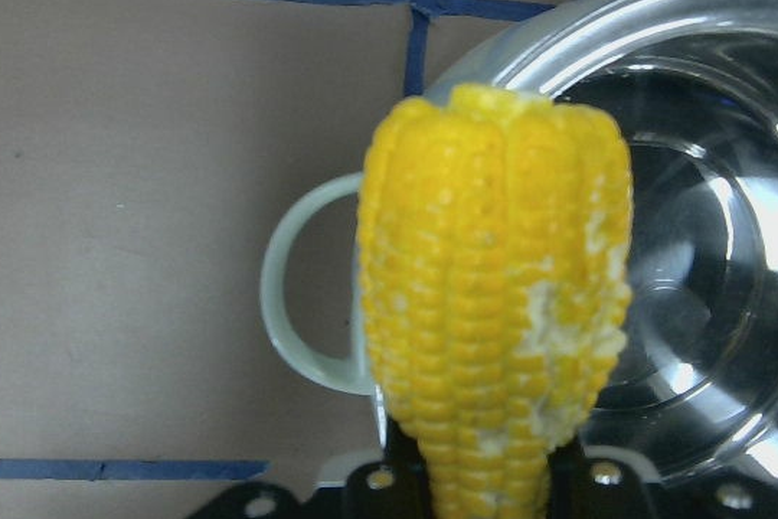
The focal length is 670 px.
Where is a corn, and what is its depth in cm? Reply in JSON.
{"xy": [494, 235], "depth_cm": 11.8}
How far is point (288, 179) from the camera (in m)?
0.33
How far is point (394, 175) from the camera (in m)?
0.13
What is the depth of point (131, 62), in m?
0.32
